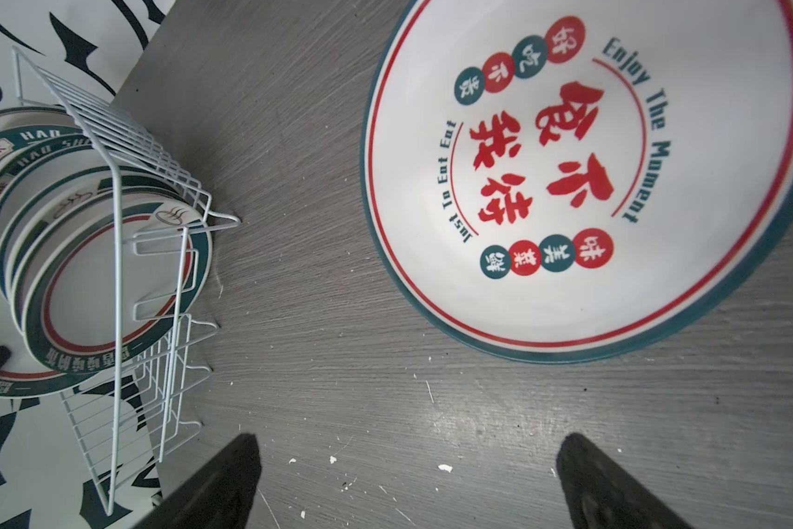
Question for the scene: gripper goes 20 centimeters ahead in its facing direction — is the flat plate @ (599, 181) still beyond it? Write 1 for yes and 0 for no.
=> 0
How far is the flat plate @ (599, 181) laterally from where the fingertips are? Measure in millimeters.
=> Best guess: 87 millimeters to the right.
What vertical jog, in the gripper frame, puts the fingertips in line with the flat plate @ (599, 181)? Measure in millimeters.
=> Shift 56 millimeters up.
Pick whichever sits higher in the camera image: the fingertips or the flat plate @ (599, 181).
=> In the camera image, the flat plate @ (599, 181) appears higher than the fingertips.
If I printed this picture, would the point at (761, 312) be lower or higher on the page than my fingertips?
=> The point at (761, 312) is higher in the picture.
